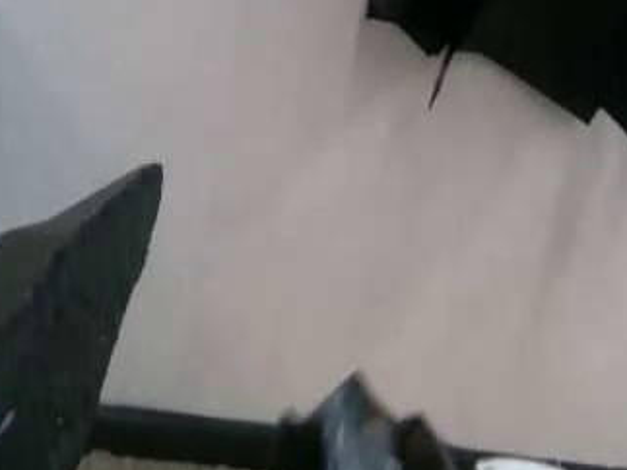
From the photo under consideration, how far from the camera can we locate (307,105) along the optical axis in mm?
497

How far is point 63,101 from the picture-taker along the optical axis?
481 millimetres

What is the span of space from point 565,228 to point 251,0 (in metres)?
0.331

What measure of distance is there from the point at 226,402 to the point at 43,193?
23.8cm

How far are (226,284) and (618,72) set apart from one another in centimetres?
35.5

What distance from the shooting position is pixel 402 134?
51.6 cm

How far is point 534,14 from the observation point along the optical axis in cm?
45.2

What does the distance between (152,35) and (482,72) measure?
25.5 cm

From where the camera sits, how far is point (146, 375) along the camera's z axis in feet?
2.043

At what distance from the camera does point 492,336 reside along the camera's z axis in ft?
2.088

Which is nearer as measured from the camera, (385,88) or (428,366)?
(385,88)

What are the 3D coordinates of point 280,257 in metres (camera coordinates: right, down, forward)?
(-0.027, 0.014, 0.567)

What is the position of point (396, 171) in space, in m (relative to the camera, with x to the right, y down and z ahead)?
(0.073, -0.041, 0.533)

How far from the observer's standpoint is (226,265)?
566 millimetres

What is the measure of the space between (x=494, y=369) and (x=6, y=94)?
19.38 inches

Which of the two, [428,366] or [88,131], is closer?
[88,131]

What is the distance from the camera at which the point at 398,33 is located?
1.555 ft

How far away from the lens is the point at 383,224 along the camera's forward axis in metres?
0.558

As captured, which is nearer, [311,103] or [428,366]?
[311,103]

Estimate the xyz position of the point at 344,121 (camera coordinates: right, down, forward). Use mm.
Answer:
(27, -69, 506)

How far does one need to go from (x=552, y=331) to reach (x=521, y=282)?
70mm
